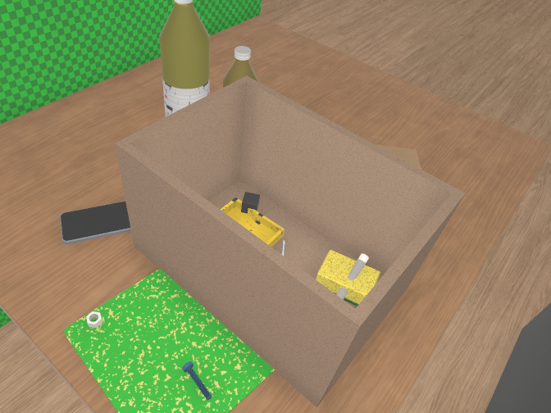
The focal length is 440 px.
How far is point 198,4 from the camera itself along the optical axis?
46.13 inches

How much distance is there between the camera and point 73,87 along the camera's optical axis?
39.00 inches

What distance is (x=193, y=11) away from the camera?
2.364 feet

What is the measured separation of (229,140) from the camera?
75.5 cm

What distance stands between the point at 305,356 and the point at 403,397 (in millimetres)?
178

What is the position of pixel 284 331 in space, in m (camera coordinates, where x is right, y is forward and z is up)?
(0.011, 0.526, -0.151)

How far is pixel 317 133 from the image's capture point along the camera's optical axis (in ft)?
2.177

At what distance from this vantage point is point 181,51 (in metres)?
0.732

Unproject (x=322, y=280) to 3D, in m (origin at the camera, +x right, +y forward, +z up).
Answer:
(0.074, 0.688, -0.116)

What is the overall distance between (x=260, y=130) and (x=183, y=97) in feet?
0.558

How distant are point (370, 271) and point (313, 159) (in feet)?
0.651

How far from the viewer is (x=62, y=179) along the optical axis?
2.648 feet

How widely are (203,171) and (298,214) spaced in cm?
18.8

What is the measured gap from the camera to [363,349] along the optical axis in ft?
2.118

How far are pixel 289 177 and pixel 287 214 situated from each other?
0.083 meters

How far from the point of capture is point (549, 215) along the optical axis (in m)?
1.808

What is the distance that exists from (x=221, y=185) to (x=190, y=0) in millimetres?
320

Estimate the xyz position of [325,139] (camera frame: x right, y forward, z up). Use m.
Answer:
(0.074, 0.661, 0.101)
